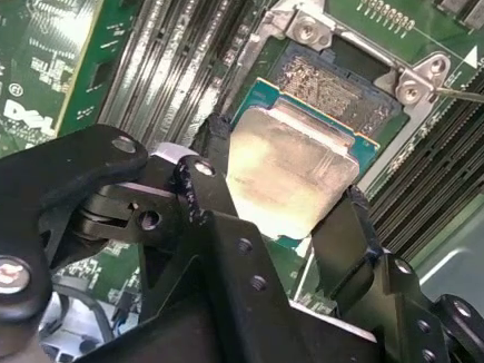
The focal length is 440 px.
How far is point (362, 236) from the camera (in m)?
0.13
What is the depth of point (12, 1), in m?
0.15
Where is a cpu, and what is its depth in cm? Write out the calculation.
Position in the image: (292, 158)
Edges: (231, 136), (338, 199)
Size in pixels = √((338 − 231)² + (199 − 136)²) = 124 px
True size ≈ 4.2 cm
Distance from the camera = focal length × true size ÷ size in pixels = 440 × 4.2 ÷ 124 = 14.9 cm
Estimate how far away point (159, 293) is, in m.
0.10
